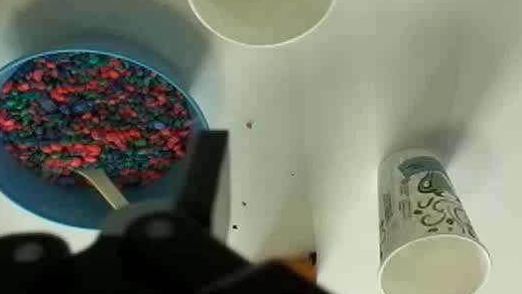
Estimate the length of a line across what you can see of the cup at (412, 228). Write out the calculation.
True span ≈ 7.1 cm
Edges: (379, 228), (472, 228)
Span in the image = 472 − 379 = 93 px
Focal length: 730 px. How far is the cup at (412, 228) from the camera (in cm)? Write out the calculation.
Distance = focal length × true span / span in the image = 730 × 7.1 / 93 = 55.7 cm
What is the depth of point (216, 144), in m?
0.149
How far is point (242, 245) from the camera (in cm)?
69.4
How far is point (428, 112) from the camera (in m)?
0.606
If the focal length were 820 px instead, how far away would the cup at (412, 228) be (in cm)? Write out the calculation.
Distance = focal length × true span / span in the image = 820 × 7.1 / 93 = 62.6 cm
